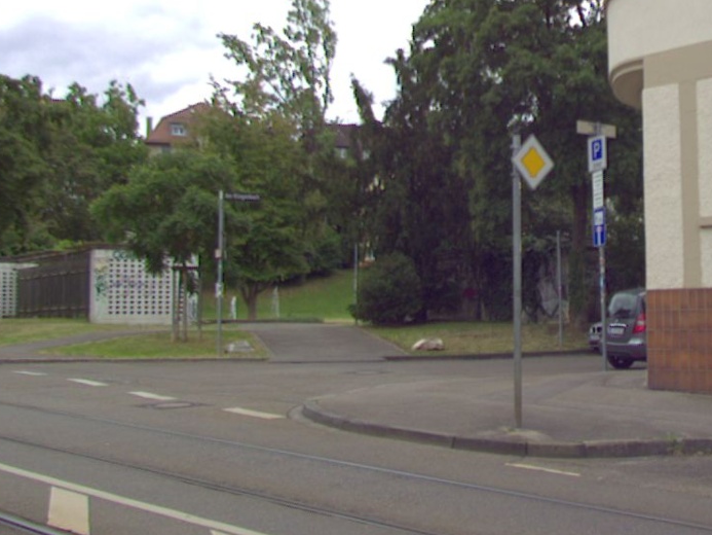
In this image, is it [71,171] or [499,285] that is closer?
[499,285]

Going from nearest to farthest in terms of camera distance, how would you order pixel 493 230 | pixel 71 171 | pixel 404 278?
pixel 493 230, pixel 404 278, pixel 71 171

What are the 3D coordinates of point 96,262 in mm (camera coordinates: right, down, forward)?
(-8675, -172, 36735)

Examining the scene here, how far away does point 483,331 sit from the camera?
97.8 ft

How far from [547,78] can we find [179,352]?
35.9 ft

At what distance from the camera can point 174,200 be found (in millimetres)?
26509

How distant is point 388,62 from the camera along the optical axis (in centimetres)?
3616

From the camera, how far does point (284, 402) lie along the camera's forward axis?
14.9 meters

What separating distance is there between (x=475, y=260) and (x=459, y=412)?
72.4ft

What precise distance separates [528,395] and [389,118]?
23540 millimetres

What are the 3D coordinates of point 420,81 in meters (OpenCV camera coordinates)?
(2.29, -6.24, 35.33)

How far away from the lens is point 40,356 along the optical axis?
25.5 metres

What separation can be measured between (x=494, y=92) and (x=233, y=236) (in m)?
7.55

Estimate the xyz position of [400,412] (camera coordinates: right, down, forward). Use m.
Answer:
(0.54, 1.62, 11.95)

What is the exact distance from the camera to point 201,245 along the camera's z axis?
1066 inches

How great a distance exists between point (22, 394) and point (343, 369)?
22.7ft

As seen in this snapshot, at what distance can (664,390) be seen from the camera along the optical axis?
41.6 ft

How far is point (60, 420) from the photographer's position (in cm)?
1261

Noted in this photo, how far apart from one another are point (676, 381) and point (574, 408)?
5.36ft

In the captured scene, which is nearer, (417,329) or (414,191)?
(417,329)

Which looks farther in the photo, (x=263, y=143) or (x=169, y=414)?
(x=263, y=143)

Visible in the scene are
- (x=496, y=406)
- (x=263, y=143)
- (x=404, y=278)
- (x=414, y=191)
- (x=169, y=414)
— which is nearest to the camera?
(x=496, y=406)

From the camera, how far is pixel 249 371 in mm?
21288
